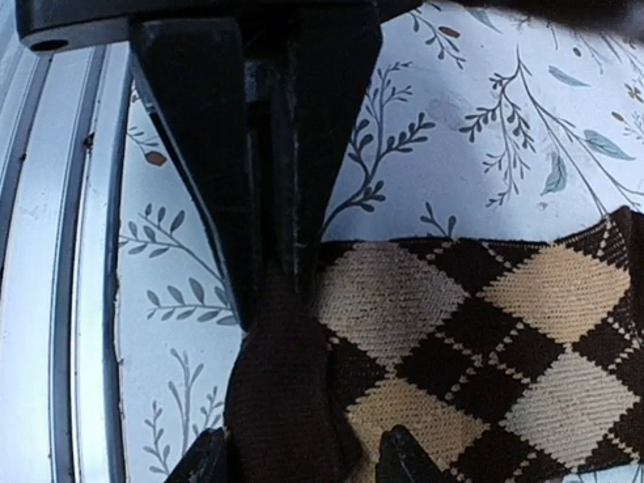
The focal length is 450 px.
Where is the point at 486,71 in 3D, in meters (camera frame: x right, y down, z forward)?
(0.079, -0.080, 0.192)

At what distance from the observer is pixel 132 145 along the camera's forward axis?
0.15 metres

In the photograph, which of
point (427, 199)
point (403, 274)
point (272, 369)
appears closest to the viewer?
point (272, 369)

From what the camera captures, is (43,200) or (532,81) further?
(532,81)

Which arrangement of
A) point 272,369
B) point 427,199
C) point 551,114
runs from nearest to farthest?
point 272,369
point 427,199
point 551,114

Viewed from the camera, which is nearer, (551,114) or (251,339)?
(251,339)

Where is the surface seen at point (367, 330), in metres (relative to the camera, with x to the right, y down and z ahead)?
(0.012, 0.024, 0.120)

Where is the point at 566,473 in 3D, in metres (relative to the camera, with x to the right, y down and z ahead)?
(0.074, 0.070, 0.108)

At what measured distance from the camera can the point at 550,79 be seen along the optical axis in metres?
0.20

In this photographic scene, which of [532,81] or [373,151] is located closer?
[373,151]

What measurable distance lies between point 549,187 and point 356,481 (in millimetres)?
131

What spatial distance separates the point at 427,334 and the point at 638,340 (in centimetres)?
7.8

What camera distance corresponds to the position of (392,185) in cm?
15.6

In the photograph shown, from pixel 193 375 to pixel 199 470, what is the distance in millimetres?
48

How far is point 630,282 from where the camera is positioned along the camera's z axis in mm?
124

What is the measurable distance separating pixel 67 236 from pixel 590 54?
0.925 ft

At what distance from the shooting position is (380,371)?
0.381 feet

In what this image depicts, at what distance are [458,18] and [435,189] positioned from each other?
11.8 cm

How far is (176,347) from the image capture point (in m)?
0.12

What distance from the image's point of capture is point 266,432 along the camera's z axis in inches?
3.71

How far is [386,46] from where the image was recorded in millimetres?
192

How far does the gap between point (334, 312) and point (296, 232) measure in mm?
31

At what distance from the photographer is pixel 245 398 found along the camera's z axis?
3.85 inches
